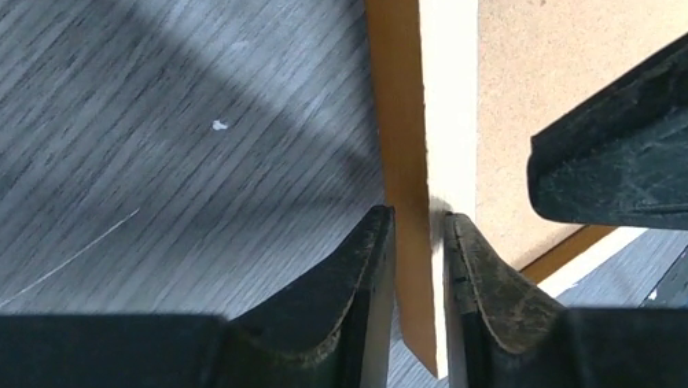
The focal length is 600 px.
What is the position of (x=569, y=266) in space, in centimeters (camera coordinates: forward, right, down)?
(20.2, 7.9, 2.6)

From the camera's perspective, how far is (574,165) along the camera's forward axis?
0.223ft

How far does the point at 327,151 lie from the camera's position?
14.2cm

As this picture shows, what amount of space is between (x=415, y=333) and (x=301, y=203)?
5.9 cm

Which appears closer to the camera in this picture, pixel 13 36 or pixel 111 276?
pixel 13 36

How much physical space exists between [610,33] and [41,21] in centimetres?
14.0

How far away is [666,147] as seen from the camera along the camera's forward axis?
61mm

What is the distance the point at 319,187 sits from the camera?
0.15 m

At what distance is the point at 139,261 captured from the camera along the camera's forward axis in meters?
0.13

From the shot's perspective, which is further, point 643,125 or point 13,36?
point 13,36

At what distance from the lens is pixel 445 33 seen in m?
0.11

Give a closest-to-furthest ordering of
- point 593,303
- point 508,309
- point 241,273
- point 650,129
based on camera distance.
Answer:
point 650,129 → point 508,309 → point 241,273 → point 593,303

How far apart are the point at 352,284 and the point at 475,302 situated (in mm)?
20

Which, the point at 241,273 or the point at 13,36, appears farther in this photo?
the point at 241,273

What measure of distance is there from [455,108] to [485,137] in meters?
0.03

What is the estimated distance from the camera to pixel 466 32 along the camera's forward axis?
0.12m

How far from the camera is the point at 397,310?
0.622 ft

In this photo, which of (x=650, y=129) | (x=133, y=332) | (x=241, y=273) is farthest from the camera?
(x=241, y=273)

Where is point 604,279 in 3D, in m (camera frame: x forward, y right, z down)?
(0.276, 0.126, 0.041)

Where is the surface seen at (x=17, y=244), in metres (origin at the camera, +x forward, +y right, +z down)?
(0.116, -0.058, 0.009)

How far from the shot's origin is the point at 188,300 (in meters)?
0.14

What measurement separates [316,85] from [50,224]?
57 millimetres

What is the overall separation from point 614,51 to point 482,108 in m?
0.05
